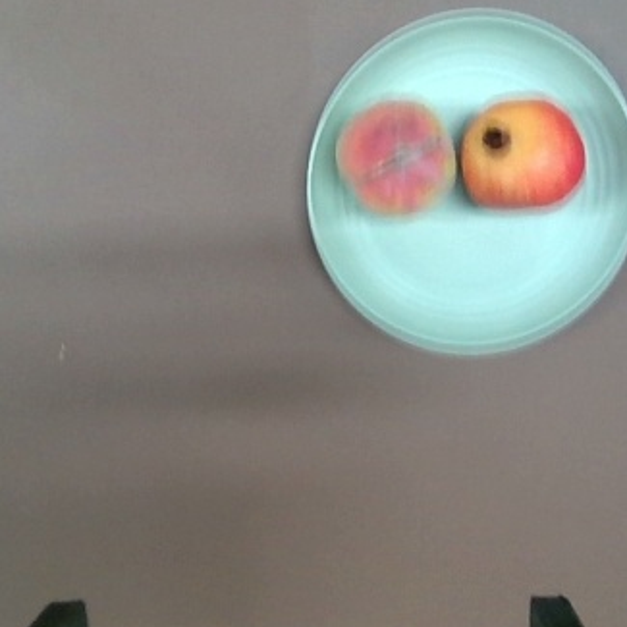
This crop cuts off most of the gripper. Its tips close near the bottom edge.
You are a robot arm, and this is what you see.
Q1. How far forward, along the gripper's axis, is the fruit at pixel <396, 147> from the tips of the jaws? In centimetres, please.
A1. 30.5

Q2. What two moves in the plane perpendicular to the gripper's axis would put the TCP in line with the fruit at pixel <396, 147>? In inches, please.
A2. right by 1.4, up by 5.5

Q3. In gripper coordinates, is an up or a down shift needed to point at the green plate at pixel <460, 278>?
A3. up

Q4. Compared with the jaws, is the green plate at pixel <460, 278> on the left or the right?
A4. right

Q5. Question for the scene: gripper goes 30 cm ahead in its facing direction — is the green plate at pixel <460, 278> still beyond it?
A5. Yes

